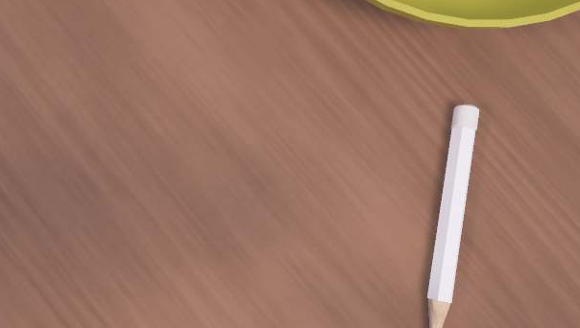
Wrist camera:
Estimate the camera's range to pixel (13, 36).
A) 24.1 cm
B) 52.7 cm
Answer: A) 24.1 cm
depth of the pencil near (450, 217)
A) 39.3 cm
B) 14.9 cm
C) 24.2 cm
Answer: C) 24.2 cm
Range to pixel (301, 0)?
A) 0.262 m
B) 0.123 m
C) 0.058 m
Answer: A) 0.262 m
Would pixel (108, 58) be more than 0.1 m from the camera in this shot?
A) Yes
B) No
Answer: A) Yes
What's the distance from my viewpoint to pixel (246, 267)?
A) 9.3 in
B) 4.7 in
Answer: A) 9.3 in
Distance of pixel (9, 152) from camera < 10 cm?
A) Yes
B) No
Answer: B) No
